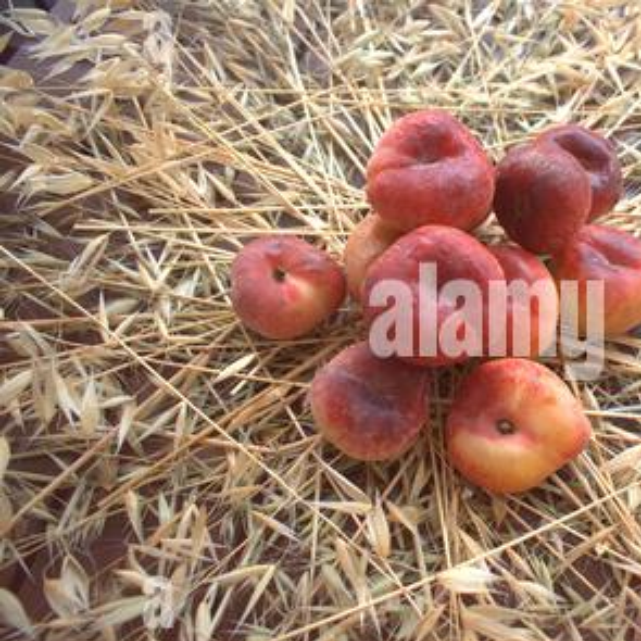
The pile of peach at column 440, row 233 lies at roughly 63.9 centimetres from the camera.
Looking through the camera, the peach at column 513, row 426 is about 64.9 centimetres away.
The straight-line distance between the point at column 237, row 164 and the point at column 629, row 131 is 21.7 centimetres.
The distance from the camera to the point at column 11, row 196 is 75.0 centimetres.
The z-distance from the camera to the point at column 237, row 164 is 75.2 centimetres.
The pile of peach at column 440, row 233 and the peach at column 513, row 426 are 9.2 centimetres apart.
